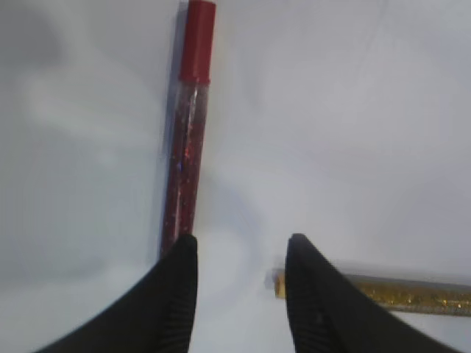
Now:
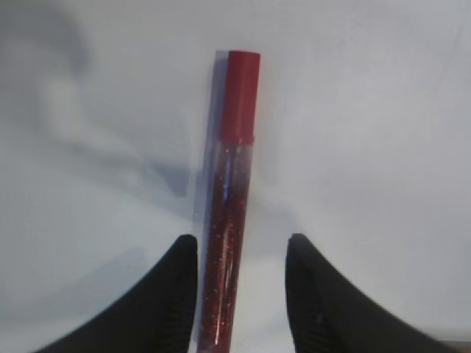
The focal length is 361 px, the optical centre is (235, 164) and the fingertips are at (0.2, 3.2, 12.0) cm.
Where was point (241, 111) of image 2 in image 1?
[198, 53]
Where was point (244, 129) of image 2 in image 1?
[201, 69]
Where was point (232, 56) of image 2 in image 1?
[192, 5]
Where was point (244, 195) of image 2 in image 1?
[201, 131]
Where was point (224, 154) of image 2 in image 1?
[183, 93]
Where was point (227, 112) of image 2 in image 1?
[187, 55]
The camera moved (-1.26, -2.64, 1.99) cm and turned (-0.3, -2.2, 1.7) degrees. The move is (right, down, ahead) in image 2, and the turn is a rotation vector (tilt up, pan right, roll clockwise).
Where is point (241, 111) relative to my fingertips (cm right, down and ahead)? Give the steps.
Same point in image 1: (198, 53)
Lens distortion: small
Without the rotation = (198, 53) rotated by (0.3, 2.2, -1.7) degrees = (209, 52)
Disparity in y = 52 - 111 = -59 px
Pixels from centre = 52 - 164 = -112 px
Depth = (focal length · move down - pixels from centre · move ahead) / disparity = (361 · (-2.64) - (-112) · 1.99) / (-59) = (-953.04 - (-222.88)) / (-59) = -730.16 / (-59) = 12.4 cm
Right of the camera = (x - centre x) · depth / focal length = (241 - 235) · 12.4 / 361 = 0.2 cm
Down from the camera = (y - centre y) · depth / focal length = (111 - 164) · 12.4 / 361 = -1.8 cm
From the fingertips = (right, down, depth) - fingertips = (0.2, -1.8, 12.4) - (0.2, 3.2, 12.0) = (0.0, -5.0, 0.4) cm
Between the fingers? no
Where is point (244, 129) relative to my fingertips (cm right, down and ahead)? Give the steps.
Same point in image 1: (201, 69)
Lens distortion: small
Without the rotation = (201, 69) rotated by (0.3, 2.2, -1.7) degrees = (212, 68)
Disparity in y = 68 - 129 = -61 px
Pixels from centre = 68 - 164 = -96 px
Depth = (focal length · move down - pixels from centre · move ahead) / disparity = (361 · (-2.64) - (-96) · 1.99) / (-61) = (-953.04 - (-191.04)) / (-61) = -762 / (-61) = 12.5 cm
Right of the camera = (x - centre x) · depth / focal length = (244 - 235) · 12.5 / 361 = 0.3 cm
Down from the camera = (y - centre y) · depth / focal length = (129 - 164) · 12.5 / 361 = -1.2 cm
From the fingertips = (right, down, depth) - fingertips = (0.3, -1.2, 12.5) - (0.2, 3.2, 12.0) = (0.1, -4.4, 0.5) cm
Between the fingers? no
